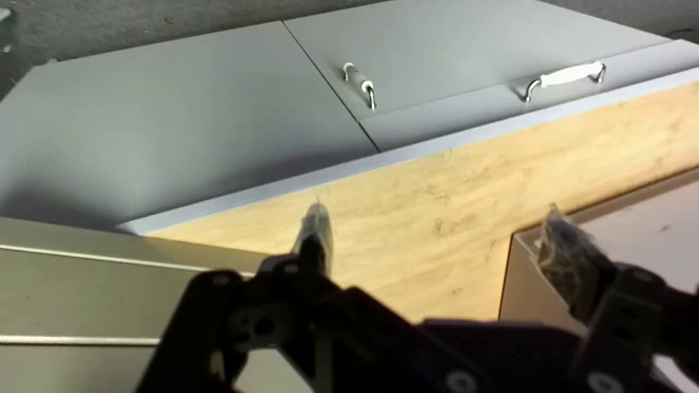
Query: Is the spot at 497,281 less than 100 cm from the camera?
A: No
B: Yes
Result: B
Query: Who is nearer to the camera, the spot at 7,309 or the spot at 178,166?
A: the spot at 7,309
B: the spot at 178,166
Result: A
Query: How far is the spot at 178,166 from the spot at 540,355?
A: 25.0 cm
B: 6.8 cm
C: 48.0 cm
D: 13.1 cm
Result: C
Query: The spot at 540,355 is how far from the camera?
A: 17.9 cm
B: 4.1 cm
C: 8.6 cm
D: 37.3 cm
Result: C
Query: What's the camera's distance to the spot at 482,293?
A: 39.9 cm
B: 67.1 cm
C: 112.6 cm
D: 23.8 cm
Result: B
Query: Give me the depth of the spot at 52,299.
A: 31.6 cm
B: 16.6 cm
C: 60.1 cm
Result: A
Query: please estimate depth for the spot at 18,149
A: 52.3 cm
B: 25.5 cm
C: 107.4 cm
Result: A
